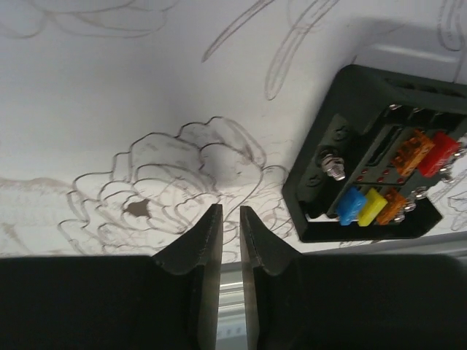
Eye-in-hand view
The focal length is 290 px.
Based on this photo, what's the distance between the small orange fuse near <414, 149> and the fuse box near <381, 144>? 14 millimetres
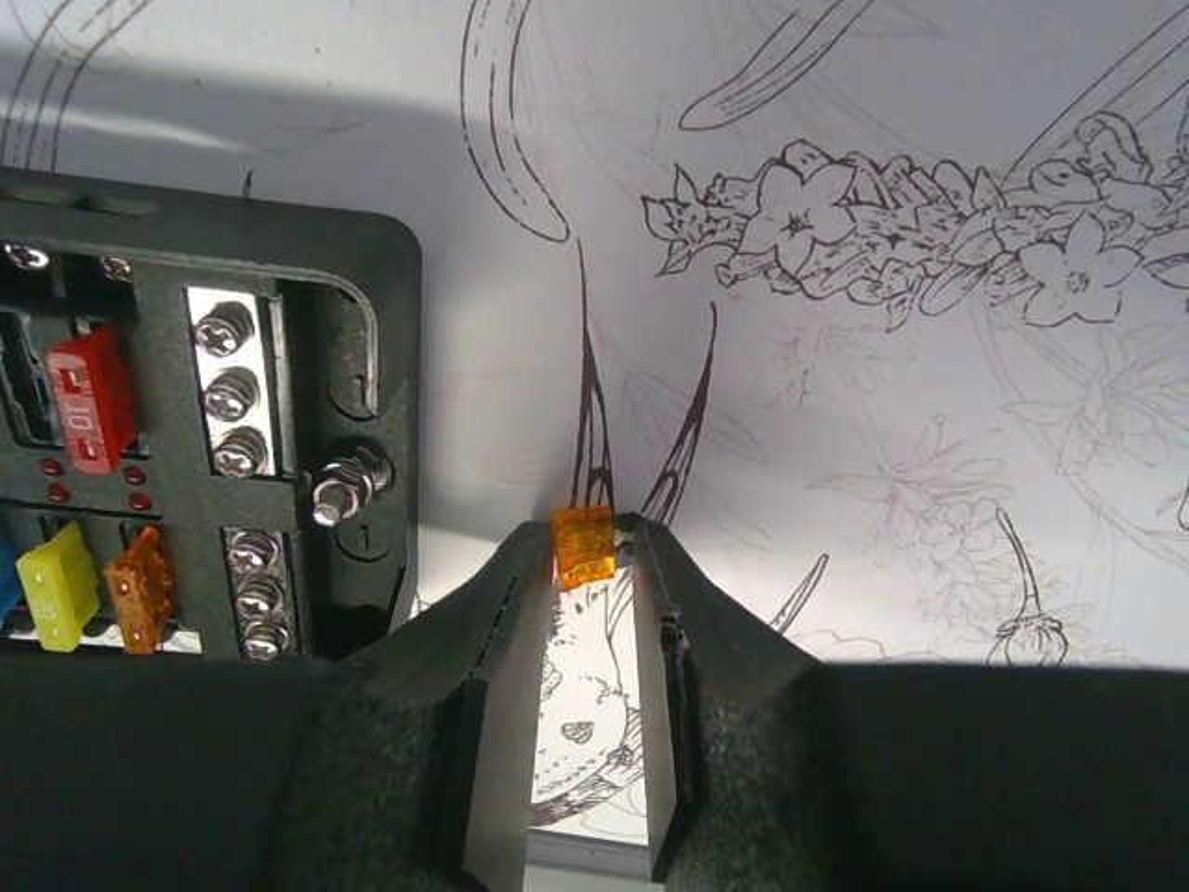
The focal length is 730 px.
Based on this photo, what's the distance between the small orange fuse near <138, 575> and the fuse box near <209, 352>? 41 millimetres
